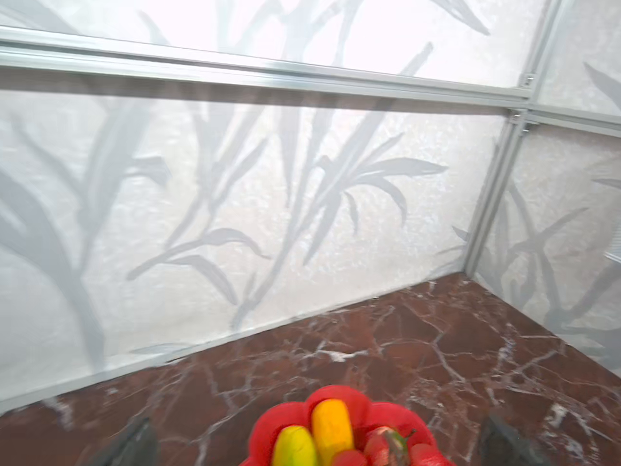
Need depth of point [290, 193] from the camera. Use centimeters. 52.9 centimeters
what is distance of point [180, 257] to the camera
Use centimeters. 48.3 centimeters
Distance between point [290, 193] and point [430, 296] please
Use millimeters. 391 millimeters
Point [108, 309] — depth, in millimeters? 461 millimeters
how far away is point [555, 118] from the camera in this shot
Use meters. 0.624 meters
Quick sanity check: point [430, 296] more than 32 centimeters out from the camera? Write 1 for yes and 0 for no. 1
